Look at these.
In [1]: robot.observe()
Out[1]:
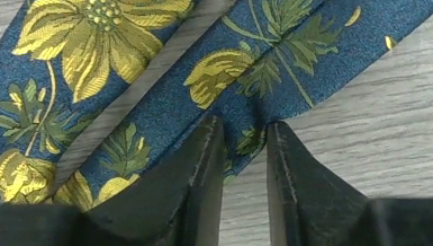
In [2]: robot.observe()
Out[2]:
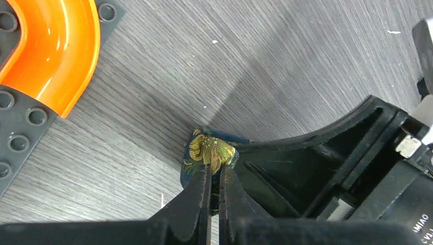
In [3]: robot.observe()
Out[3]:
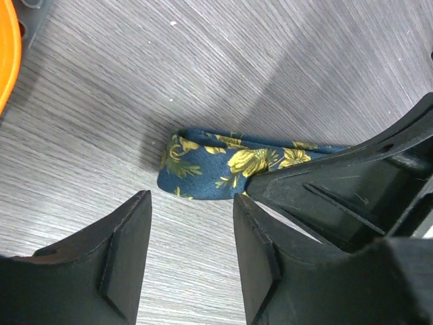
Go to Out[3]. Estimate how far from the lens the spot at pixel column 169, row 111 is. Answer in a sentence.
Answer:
The image puts the spot at pixel column 169, row 111 at a depth of 19.0 cm.
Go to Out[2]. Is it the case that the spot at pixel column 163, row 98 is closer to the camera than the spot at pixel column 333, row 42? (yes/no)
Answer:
Yes
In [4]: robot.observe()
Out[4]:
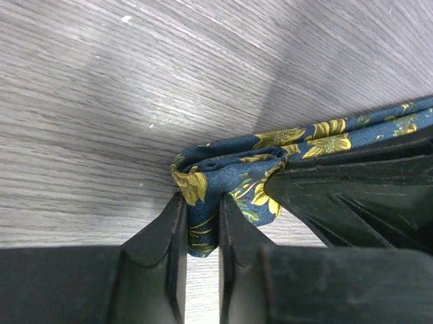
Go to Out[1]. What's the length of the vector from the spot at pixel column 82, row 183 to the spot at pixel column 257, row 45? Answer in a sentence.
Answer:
Taking depth into account, the spot at pixel column 82, row 183 and the spot at pixel column 257, row 45 are 7.0 cm apart.
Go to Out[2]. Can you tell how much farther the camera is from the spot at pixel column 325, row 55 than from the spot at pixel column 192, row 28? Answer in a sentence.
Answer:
Relative to the camera, the spot at pixel column 325, row 55 is deeper than the spot at pixel column 192, row 28 by 7.2 cm.
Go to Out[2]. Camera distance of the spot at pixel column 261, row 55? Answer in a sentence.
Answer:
The spot at pixel column 261, row 55 sits 23.2 cm from the camera.
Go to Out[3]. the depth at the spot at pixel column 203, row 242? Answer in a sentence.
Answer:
Along the camera's viewing axis, the spot at pixel column 203, row 242 is 24.5 cm out.
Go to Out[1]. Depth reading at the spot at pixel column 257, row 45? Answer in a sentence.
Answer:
In camera coordinates, the spot at pixel column 257, row 45 has a depth of 13.9 cm.
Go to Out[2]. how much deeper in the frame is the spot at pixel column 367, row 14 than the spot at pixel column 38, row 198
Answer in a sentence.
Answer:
The additional distance from the camera to the spot at pixel column 367, row 14, beyond the spot at pixel column 38, row 198, is 10.9 cm.
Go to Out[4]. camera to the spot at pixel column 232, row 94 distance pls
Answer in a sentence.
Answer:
The distance between the camera and the spot at pixel column 232, row 94 comes out to 15.1 cm.
